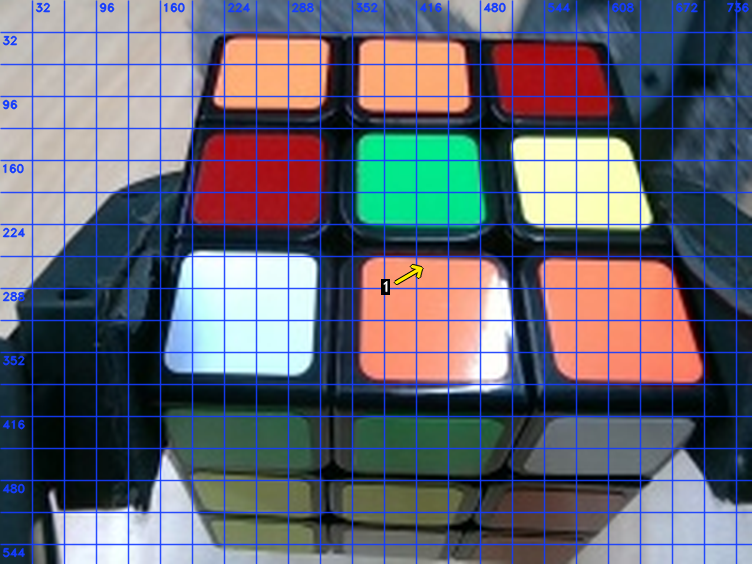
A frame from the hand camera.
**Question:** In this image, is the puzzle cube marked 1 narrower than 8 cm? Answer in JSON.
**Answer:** {"answer": true}

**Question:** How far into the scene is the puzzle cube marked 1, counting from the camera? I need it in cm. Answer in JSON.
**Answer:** {"answer_cm": 8.6}

